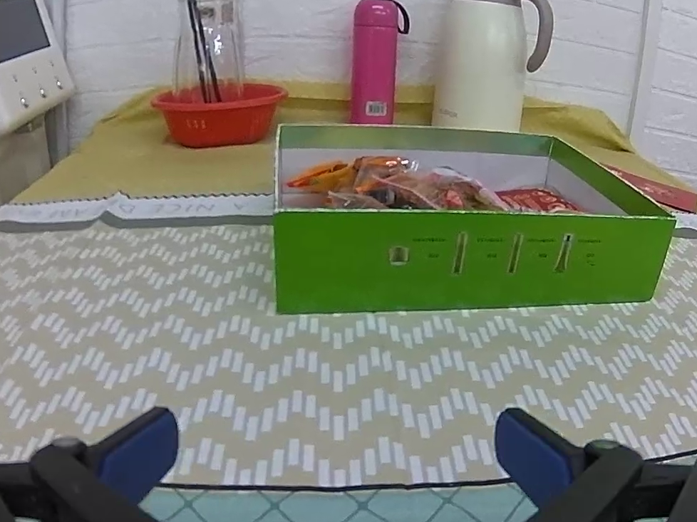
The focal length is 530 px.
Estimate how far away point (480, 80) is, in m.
0.67
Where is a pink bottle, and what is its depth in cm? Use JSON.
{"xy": [375, 61], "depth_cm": 68.9}
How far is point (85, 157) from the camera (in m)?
0.62
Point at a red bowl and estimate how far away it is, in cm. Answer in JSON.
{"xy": [219, 110], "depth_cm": 59.9}
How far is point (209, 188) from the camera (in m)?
0.51
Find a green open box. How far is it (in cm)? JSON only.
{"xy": [467, 261], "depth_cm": 31.9}
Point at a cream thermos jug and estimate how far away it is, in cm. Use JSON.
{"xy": [487, 49], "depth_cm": 65.0}
